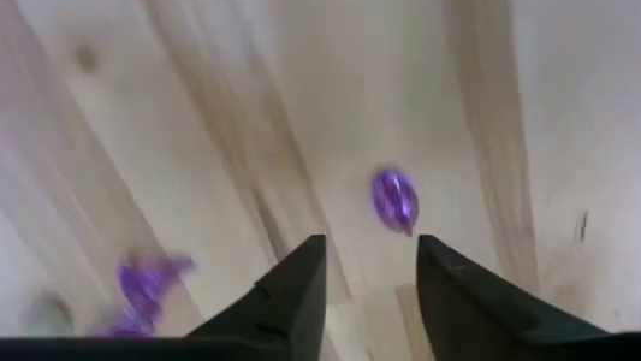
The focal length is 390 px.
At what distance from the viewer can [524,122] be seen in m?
0.123

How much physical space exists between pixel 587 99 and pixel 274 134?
10.0cm

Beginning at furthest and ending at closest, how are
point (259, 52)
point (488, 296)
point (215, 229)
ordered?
1. point (215, 229)
2. point (259, 52)
3. point (488, 296)

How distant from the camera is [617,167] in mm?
129

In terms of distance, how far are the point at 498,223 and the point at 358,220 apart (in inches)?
2.00

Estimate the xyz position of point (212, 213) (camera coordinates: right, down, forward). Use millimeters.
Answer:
(-37, 11, 135)

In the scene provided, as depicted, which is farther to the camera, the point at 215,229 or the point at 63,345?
the point at 215,229

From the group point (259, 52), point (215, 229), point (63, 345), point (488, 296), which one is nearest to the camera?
point (63, 345)

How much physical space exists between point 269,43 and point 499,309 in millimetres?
91

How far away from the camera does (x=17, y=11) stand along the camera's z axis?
11.2cm

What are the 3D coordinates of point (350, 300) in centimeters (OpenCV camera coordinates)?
(1.2, 4.6, 15.0)

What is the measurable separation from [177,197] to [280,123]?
0.143 feet

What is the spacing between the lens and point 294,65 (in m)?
0.117

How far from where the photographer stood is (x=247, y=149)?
12.7 centimetres

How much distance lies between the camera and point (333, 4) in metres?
0.111

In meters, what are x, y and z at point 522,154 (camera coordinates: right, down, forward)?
(0.068, -0.009, 0.127)

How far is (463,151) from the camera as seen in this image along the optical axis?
0.127 m

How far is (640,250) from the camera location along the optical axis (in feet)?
0.467

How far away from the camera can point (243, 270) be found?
0.144 m

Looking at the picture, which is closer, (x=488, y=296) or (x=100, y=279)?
(x=488, y=296)

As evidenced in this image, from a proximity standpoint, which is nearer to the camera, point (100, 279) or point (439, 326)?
point (439, 326)

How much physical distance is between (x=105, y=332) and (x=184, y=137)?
0.088 meters

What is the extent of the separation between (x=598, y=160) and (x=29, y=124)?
184 millimetres
